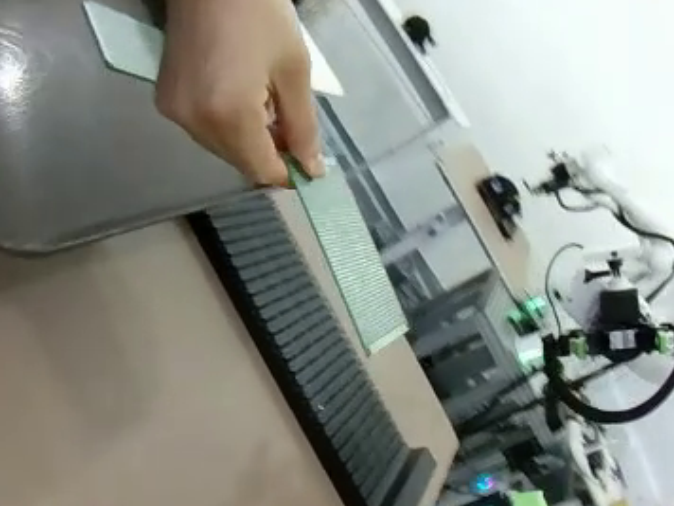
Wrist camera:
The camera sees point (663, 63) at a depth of 3.68 m.
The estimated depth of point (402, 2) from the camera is 4.07 m.
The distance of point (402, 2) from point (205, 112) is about 4.01 m.
